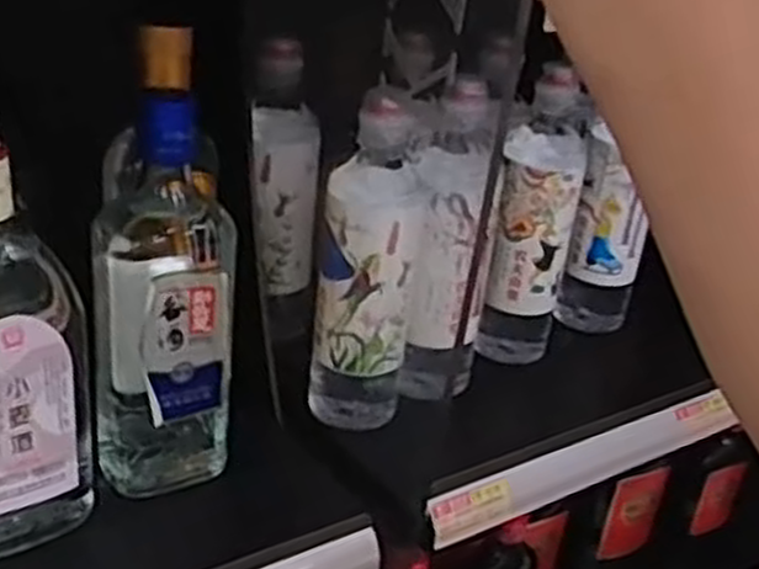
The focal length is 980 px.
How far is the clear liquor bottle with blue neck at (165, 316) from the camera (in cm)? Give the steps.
Edge pixels: (162, 89), (162, 495)
Actual size ≈ 22.8 cm
Size in pixels = 495 - 89 = 406 px
Depth = focal length · actual size / size in pixels = 980 · 22.8 / 406 = 55.0 cm
